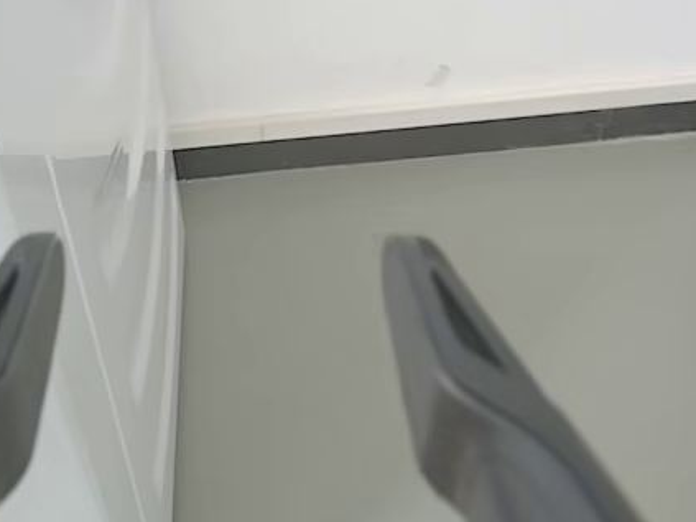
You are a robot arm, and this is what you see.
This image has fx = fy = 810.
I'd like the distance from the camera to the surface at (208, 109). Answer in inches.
The camera is 37.1in from the surface at (208, 109).
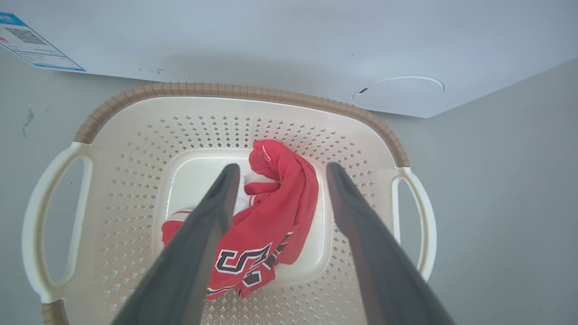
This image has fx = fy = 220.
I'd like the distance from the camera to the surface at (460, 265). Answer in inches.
The camera is 15.6in from the surface at (460, 265).
